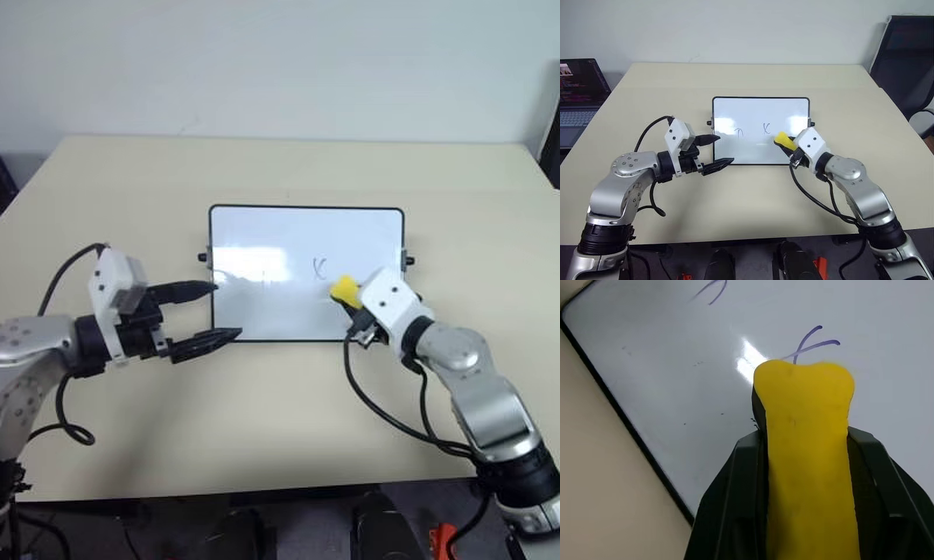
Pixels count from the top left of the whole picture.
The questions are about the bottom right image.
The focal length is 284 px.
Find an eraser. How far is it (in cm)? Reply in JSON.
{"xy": [808, 457], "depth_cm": 8.3}
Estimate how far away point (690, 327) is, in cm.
18.0
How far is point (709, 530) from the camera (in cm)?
6.0
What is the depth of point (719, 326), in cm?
17.7
